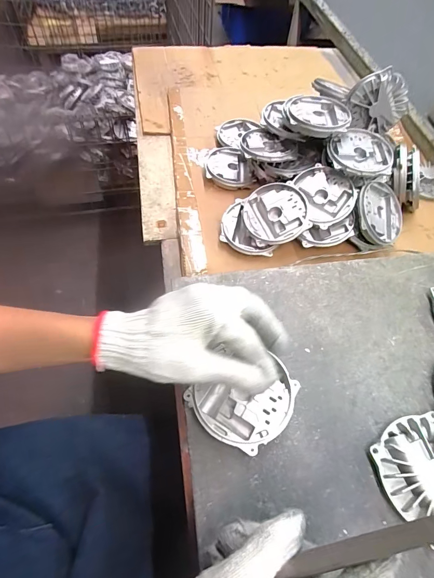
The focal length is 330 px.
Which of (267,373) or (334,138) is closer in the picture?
(267,373)

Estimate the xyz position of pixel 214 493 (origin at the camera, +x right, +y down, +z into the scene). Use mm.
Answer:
(-2, 200, 321)

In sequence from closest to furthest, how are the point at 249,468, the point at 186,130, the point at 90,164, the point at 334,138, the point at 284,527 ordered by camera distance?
1. the point at 284,527
2. the point at 249,468
3. the point at 334,138
4. the point at 186,130
5. the point at 90,164

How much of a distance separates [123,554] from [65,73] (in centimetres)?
177.4

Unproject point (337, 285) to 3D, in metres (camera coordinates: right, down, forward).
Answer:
(0.172, -0.006, 0.466)

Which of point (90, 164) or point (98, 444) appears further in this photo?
point (90, 164)

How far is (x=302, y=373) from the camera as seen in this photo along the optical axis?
0.39 meters

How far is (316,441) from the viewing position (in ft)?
1.15

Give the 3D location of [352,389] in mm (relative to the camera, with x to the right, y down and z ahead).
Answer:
(159, 119, 385)

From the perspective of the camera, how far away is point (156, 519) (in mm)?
523

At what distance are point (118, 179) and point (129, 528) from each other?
134.3cm

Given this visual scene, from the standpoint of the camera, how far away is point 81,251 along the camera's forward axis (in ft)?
5.04

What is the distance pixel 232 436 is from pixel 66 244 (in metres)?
1.43

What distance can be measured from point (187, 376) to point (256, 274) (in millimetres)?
227

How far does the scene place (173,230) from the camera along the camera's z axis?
0.59 meters

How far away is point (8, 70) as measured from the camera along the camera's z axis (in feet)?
6.99

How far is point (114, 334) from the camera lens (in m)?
0.28

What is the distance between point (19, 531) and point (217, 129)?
2.506 feet

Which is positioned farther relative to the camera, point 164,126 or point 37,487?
point 164,126

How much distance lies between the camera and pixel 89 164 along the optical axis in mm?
1374

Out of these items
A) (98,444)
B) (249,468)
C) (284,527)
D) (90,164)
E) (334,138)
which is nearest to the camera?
(284,527)

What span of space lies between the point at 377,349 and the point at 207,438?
238 millimetres

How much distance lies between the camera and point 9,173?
1.33 metres
